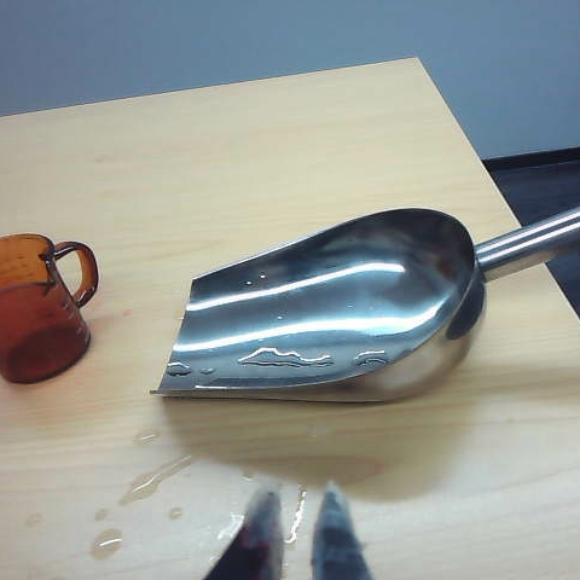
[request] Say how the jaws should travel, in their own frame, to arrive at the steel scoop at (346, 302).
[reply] 0.2 centimeters to the right, 7.7 centimeters down, 18.3 centimeters forward
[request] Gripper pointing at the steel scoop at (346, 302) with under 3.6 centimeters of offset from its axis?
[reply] No
